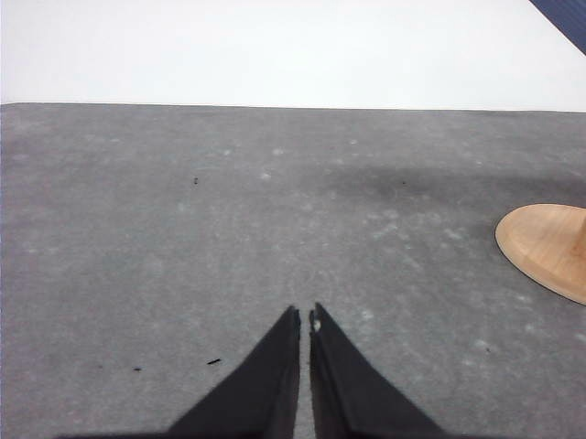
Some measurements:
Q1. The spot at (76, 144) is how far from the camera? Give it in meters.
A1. The depth is 0.528 meters.

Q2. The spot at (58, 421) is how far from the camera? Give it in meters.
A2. The depth is 0.217 meters.

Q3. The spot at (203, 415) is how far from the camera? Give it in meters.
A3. The depth is 0.074 meters.

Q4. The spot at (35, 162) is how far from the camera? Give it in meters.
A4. The depth is 0.479 meters.

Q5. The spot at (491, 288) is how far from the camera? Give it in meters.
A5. The depth is 0.329 meters.

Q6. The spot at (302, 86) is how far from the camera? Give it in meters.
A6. The depth is 0.693 meters.

